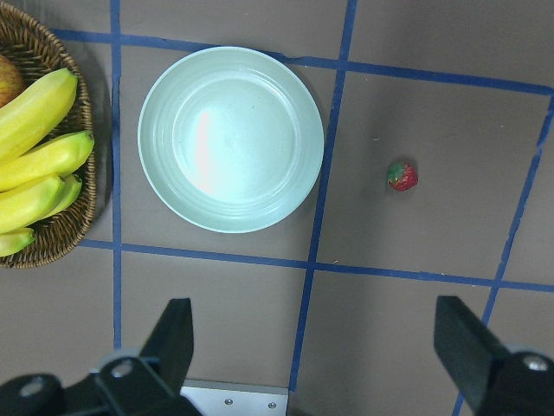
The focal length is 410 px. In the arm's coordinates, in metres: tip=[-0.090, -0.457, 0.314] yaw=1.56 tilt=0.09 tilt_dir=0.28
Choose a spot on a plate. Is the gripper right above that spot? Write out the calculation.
Plate: pixel (231, 129)
Going straight down, the gripper lands at: (292, 162)
Gap right in the image ≈ -0.065 m
Gap up in the image ≈ 0.037 m
Image right, in the arm's axes = (cos(yaw), sin(yaw)) = (cos(1.56), sin(1.56)) = (0.011, 1.000)
Image up, in the arm's axes = (-sin(yaw), cos(yaw)) = (-1.000, 0.011)
Move = gap right * image right + gap up * image up = -0.065 * (0.011, 1.000) + 0.037 * (-1.000, 0.011) = (-0.038, -0.065) m
Goal = tip + move = (-0.090, -0.457) + (-0.038, -0.065) = (-0.128, -0.522) m
Distance to move = sqrt((-0.038)^2 + (-0.065)^2) = 0.075 m
Lined up (within 0.02 m)? 0.075 >= 0.02, so no
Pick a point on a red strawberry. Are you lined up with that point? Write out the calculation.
Red strawberry: pixel (401, 173)
Going straight down, the gripper lands at: (292, 162)
Gap right in the image ≈ 0.118 m
Gap up in the image ≈ -0.014 m
Image right, in the arm's axes = (cos(yaw), sin(yaw)) = (cos(1.56), sin(1.56)) = (0.011, 1.000)
Image up, in the arm's axes = (-sin(yaw), cos(yaw)) = (-1.000, 0.011)
Move = gap right * image right + gap up * image up = 0.118 * (0.011, 1.000) + (-0.014) * (-1.000, 0.011) = (0.015, 0.118) m
Goal = tip + move = (-0.090, -0.457) + (0.015, 0.118) = (-0.075, -0.339) m
Distance to move = sqrt(0.015^2 + 0.118^2) = 0.119 m
Lined up (within 0.02 m)? 0.119 >= 0.02, so no
